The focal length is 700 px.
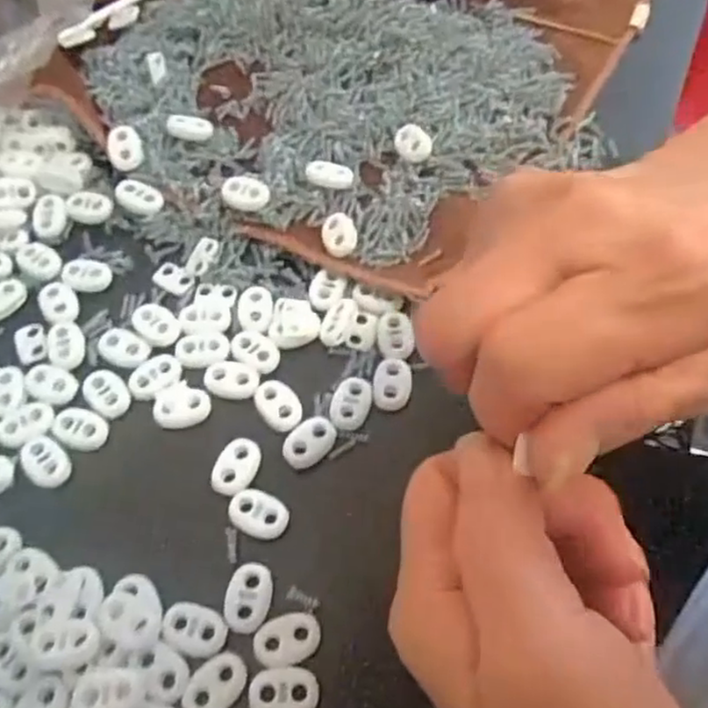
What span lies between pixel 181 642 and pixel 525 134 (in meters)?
0.27

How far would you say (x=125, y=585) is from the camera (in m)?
0.25

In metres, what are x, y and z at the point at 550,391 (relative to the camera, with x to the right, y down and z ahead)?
(0.044, 0.008, 0.158)

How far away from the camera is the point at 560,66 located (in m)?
0.38

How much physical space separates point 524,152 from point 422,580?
236 mm

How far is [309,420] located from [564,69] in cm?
24.2

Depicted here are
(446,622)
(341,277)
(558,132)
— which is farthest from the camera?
(558,132)

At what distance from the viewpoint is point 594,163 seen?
34.1 cm

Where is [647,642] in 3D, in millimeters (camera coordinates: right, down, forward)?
(77, 76, 185)

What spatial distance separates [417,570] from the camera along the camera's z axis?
18.0 centimetres

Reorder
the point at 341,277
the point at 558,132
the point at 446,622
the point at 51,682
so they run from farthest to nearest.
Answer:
the point at 558,132 > the point at 341,277 > the point at 51,682 > the point at 446,622

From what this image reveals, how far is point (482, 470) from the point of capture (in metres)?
0.17

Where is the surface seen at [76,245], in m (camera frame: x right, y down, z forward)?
(-0.131, -0.052, 0.333)

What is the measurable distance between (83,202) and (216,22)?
14.6cm

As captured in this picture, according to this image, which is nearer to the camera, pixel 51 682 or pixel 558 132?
pixel 51 682

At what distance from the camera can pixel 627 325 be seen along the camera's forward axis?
15.4cm

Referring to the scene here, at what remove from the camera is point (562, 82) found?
36.8cm

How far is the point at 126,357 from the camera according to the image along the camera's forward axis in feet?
0.97

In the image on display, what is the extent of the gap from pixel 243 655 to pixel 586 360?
0.15 meters

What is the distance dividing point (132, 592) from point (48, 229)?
18.3 centimetres

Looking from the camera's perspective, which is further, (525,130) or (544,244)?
(525,130)

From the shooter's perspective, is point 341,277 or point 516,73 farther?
point 516,73

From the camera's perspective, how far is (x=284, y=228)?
0.32 m
